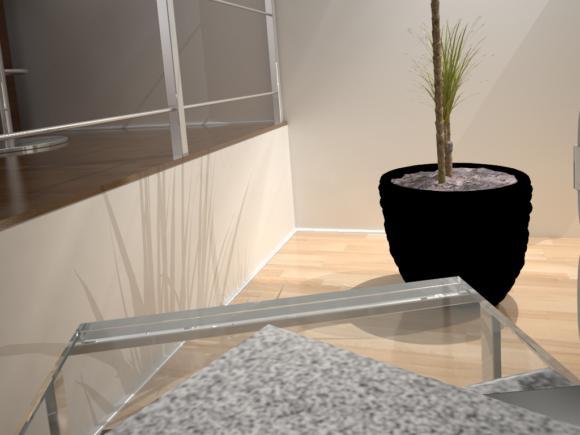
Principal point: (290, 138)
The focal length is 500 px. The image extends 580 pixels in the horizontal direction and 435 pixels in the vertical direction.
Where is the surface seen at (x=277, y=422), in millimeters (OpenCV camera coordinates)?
(-5, 109, 190)

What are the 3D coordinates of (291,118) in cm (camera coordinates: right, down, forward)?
(1, -8, 197)

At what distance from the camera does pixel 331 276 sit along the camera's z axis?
155 cm

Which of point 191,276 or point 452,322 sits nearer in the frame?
point 452,322

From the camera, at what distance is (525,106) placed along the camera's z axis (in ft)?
5.58

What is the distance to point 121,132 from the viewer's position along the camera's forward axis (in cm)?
203

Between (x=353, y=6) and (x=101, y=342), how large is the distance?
1.59m

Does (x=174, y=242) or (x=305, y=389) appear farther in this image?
(x=174, y=242)

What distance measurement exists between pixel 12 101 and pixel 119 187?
1.61 metres

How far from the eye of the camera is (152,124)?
7.13ft

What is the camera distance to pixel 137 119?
7.20 feet

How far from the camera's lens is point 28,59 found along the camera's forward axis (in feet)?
7.66

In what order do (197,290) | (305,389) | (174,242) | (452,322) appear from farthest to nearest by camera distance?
(197,290)
(174,242)
(452,322)
(305,389)

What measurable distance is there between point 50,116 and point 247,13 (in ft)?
3.63

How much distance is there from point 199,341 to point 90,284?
1.77ft

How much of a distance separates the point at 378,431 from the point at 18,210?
0.75 metres

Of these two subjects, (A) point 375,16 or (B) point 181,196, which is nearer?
(B) point 181,196

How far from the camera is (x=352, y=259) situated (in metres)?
1.67

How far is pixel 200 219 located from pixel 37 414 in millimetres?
927

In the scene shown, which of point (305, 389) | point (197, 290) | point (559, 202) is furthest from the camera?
point (559, 202)

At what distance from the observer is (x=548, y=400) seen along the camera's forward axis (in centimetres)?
21

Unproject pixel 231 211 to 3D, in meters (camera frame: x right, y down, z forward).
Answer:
(-0.17, 0.22, 1.46)

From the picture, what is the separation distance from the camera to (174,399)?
0.21 meters
